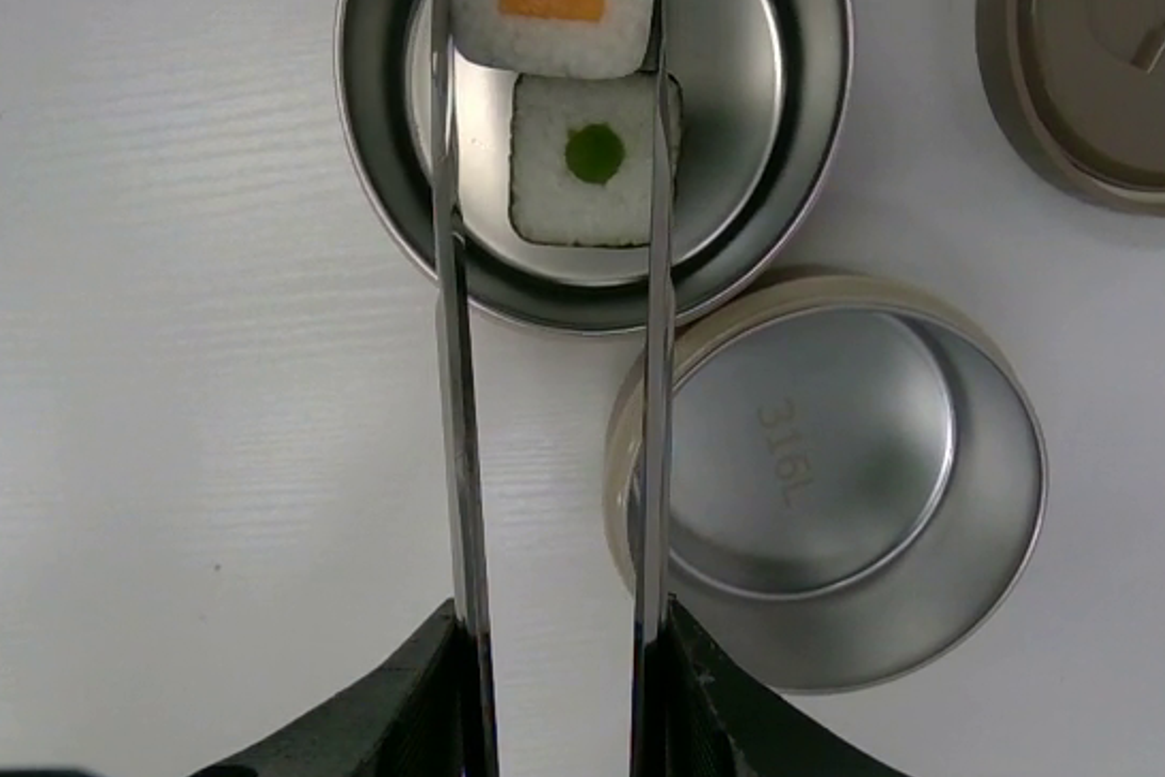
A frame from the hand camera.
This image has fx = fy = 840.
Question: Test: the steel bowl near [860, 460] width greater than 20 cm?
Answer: No

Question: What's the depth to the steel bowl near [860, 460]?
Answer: Estimated at 25.8 cm.

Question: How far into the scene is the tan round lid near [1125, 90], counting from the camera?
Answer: Estimated at 21.7 cm.

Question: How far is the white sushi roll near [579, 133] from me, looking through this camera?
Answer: That's 19.7 cm.

